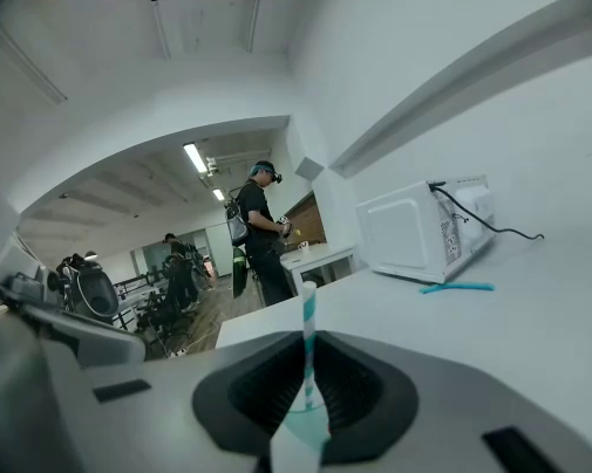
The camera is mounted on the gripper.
Give me the difference in range between the spot at pixel [303, 176] and the spot at pixel [408, 300], the first being farther. [m] A rough figure will do. Answer: approx. 1.5 meters
Which is at a greater distance from the camera, the spot at pixel [144, 255] or the spot at pixel [224, 301]? Answer: the spot at pixel [144, 255]
Give the depth of the spot at pixel [408, 279] relative to the camera. [m] A rough figure will do. Answer: approx. 0.5 meters
How far back from the lens is the spot at pixel [158, 258]? [m] A rough figure will do. Answer: approx. 4.9 meters
